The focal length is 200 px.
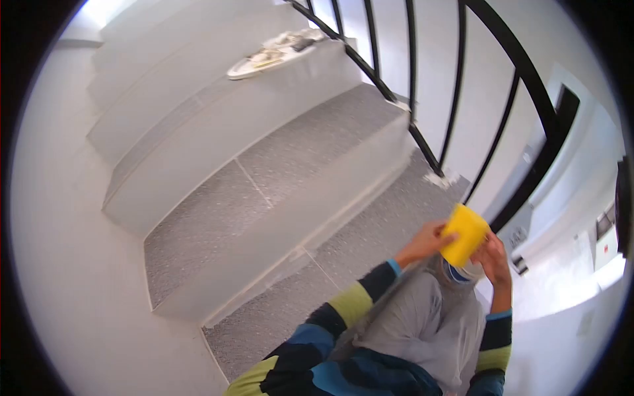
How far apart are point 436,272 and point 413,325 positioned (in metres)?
0.27

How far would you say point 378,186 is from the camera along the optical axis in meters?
0.67

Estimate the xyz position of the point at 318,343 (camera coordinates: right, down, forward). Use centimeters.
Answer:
(-0.4, 23.5, 29.3)

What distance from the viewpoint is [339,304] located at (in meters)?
0.38

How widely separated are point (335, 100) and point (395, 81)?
0.23m

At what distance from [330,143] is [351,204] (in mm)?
207

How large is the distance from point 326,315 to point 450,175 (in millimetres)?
627

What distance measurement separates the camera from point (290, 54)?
48.3 cm

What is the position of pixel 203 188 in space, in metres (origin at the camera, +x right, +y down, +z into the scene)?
(-0.366, -0.058, 0.554)

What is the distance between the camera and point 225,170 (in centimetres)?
57.0

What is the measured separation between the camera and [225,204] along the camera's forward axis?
19.41 inches

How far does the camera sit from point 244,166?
55.5 cm

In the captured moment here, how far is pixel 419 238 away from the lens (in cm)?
39.1

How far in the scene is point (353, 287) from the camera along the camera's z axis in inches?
15.84

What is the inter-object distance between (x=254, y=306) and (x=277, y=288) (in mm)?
98

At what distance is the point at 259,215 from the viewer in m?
0.46

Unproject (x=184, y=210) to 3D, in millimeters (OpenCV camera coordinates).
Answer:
(-421, 9, 523)
